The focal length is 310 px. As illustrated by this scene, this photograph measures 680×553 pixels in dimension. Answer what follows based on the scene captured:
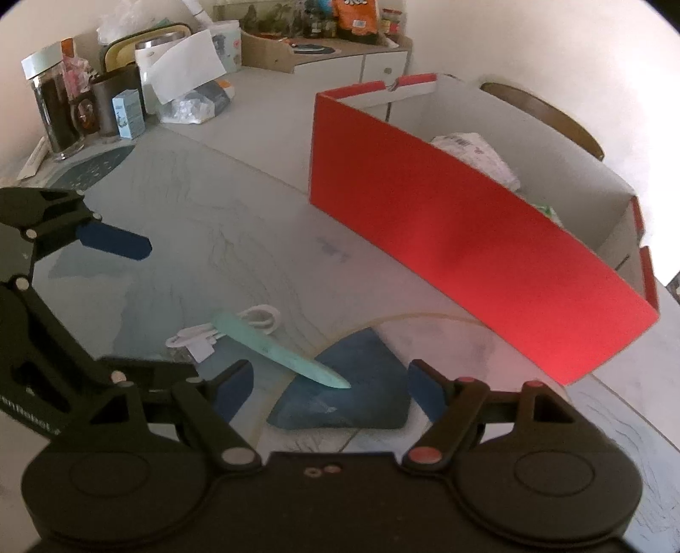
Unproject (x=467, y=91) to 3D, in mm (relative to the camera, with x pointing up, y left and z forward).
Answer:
(229, -156, 288)

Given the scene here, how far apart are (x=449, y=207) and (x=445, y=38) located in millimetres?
1022

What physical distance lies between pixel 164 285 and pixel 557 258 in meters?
0.267

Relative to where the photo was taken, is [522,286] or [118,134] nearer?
[522,286]

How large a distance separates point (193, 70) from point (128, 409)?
0.468 meters

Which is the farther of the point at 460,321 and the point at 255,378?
the point at 460,321

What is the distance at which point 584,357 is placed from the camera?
0.543ft

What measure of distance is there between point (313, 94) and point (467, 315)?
451mm

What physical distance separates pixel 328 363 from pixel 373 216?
0.116 metres

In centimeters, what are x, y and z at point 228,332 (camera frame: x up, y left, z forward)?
(-2.6, 6.4, 18.5)

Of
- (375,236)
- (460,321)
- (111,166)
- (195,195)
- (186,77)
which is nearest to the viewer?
(460,321)

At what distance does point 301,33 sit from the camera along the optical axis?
75.3 cm

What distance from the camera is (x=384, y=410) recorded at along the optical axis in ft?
0.597

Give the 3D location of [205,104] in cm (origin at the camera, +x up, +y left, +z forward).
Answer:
(26.2, 17.9, 36.7)

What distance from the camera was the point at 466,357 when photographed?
0.679 ft

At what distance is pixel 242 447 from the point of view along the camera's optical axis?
0.188 ft

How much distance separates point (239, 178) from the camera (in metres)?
0.304

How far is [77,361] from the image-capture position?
0.089 metres

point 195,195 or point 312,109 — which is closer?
point 195,195

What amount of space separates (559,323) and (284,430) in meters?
0.187

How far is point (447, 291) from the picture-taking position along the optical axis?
0.761 feet

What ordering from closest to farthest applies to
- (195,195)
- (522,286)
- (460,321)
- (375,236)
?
1. (522,286)
2. (460,321)
3. (375,236)
4. (195,195)

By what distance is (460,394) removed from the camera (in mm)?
80
